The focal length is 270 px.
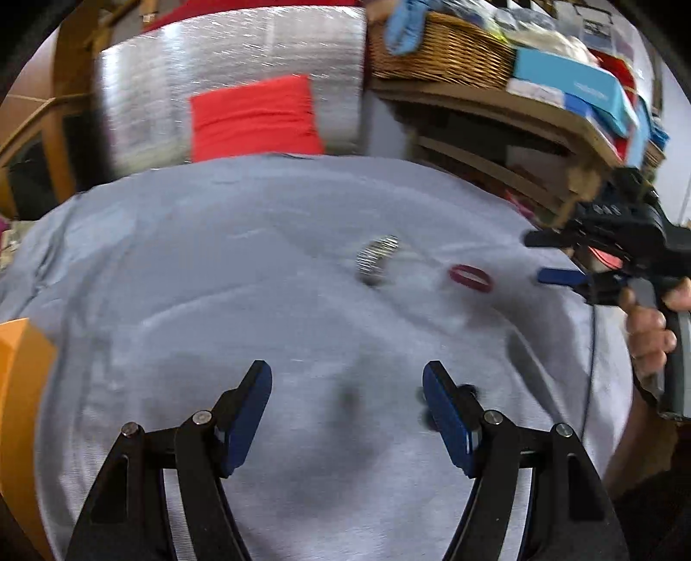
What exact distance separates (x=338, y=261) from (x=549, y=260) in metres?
0.346

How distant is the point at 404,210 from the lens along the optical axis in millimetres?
399

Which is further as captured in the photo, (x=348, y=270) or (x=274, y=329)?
(x=348, y=270)

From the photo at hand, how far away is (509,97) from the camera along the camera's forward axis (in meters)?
0.333

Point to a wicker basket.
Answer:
(445, 52)

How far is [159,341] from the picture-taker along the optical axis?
0.210 m

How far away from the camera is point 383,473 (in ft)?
0.462

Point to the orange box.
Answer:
(17, 389)

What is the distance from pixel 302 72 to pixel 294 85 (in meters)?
0.076

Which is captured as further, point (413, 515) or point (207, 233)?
point (207, 233)

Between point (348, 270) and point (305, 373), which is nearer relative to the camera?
point (305, 373)

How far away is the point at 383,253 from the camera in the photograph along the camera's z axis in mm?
305

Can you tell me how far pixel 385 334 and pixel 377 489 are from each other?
0.125m

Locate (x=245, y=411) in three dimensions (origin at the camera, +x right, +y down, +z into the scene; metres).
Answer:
(-0.035, 0.042, 0.083)

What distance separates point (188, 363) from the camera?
7.70 inches

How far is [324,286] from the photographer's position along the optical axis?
0.258 meters

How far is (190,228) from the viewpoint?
365mm

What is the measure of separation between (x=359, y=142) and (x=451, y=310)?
37.38 inches

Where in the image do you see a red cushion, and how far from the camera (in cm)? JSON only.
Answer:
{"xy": [255, 117], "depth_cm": 63.4}

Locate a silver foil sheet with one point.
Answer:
[229,61]

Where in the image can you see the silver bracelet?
(378,259)

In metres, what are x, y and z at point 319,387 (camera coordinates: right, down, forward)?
(-0.018, 0.067, 0.185)
